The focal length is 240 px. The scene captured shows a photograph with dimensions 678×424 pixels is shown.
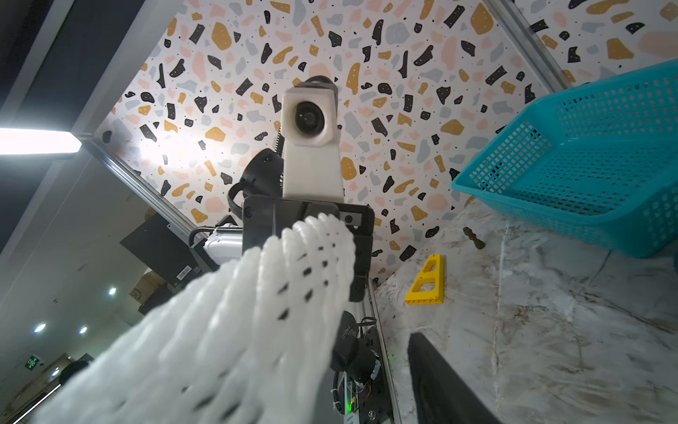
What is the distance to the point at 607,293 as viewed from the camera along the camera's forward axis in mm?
293

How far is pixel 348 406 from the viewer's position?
0.468 meters

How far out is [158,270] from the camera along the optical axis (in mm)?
837

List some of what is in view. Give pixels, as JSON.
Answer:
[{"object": "green exit sign", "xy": [31, 362]}]

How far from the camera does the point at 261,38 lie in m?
0.668

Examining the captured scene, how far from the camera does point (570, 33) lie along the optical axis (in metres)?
0.529

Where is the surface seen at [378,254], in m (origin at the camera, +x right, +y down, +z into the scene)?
(0.147, 0.135, 0.781)

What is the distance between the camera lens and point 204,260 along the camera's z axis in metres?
0.430

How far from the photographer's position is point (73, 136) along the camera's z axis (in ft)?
2.084

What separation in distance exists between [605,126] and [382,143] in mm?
448

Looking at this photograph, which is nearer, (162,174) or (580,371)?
(580,371)

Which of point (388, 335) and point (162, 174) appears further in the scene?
point (162, 174)

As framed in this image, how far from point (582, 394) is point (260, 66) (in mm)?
858

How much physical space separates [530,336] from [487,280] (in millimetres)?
123

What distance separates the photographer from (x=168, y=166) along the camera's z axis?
746 mm

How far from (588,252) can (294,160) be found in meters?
0.437

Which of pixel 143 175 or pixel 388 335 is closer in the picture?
pixel 388 335

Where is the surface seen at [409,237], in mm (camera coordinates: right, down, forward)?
(243, 80, 762)
